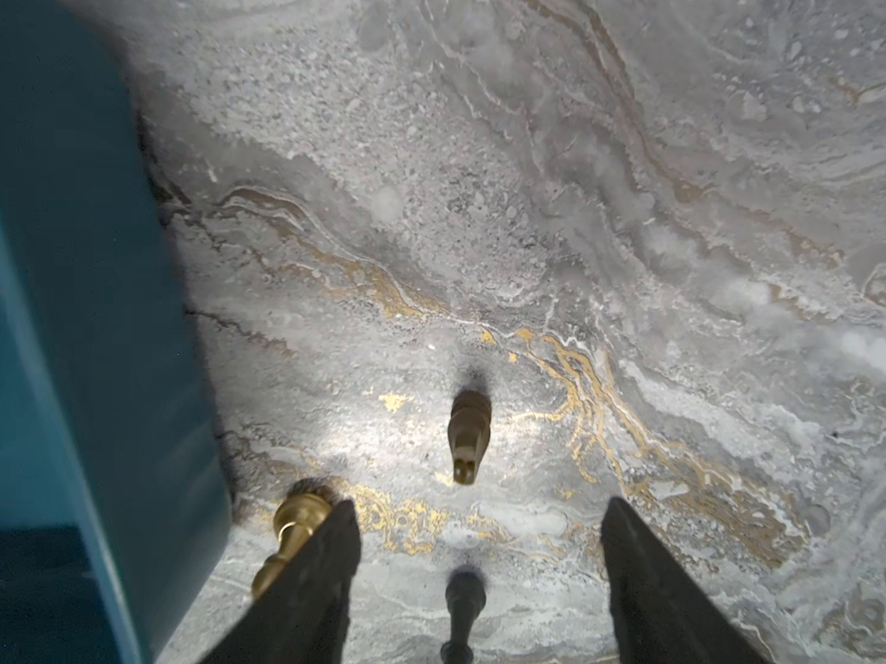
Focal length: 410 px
- tool tip to the dark teal storage box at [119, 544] along axis: 0.8 cm.
- in-hand camera vertical offset from the tool axis to the dark teal storage box: 2.0 cm down.
- the dark teal storage box horizontal side vs hand: Left.
